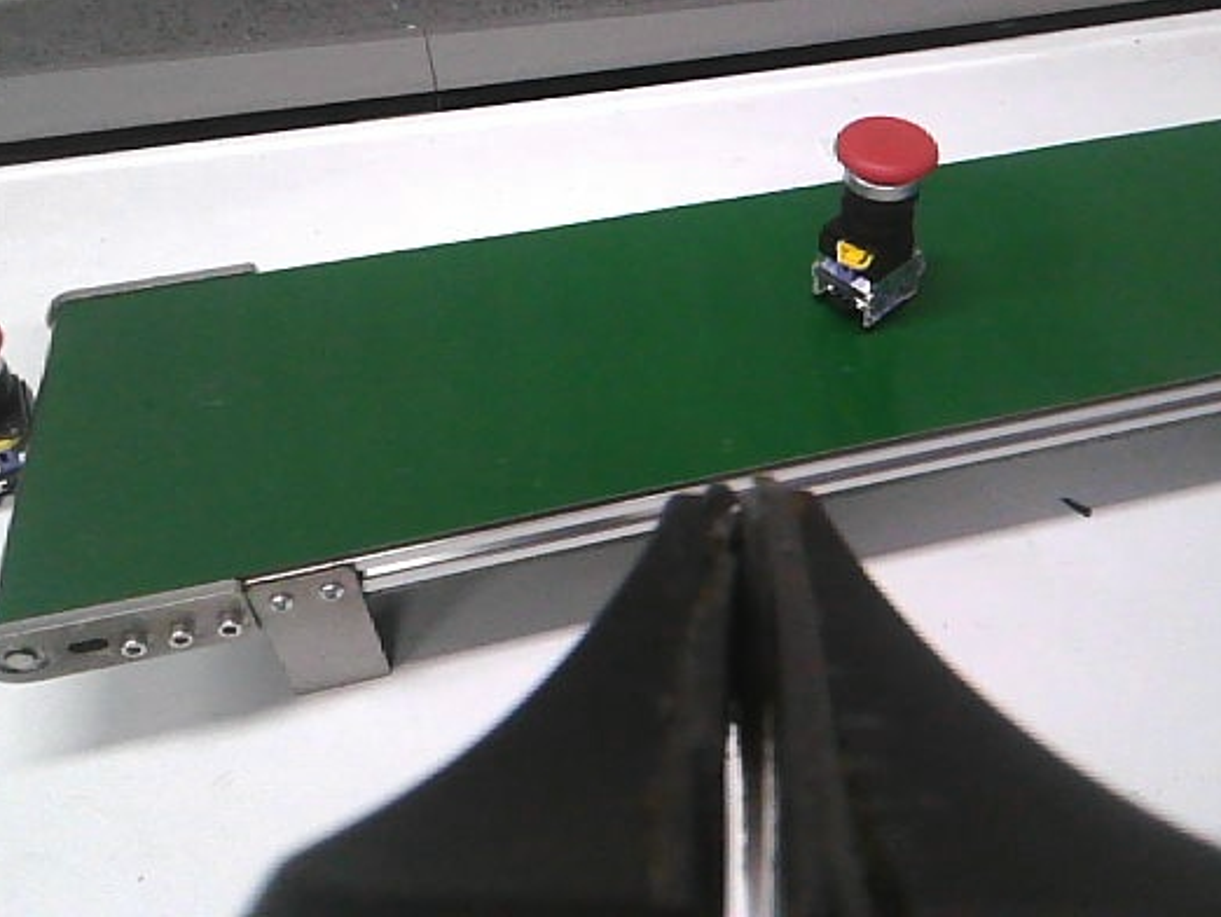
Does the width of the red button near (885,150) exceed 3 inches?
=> Nope.
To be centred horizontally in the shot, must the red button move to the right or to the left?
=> left
